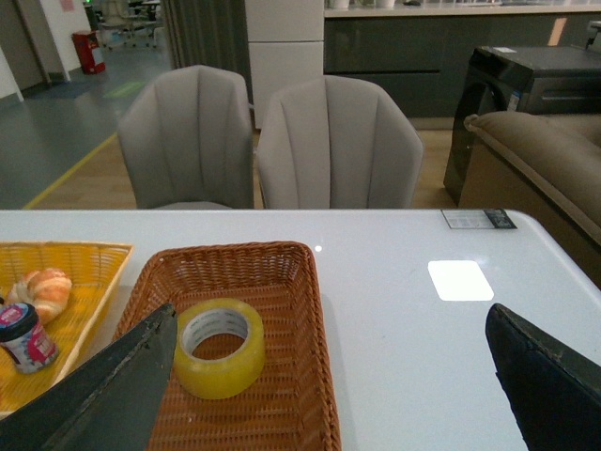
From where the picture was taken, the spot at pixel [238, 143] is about 114.7 cm away.
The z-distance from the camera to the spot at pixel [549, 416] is 7.7 cm.
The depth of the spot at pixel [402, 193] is 104.7 cm.
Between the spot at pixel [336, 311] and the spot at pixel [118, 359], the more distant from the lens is the spot at pixel [336, 311].
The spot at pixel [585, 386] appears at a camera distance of 6.9 cm.
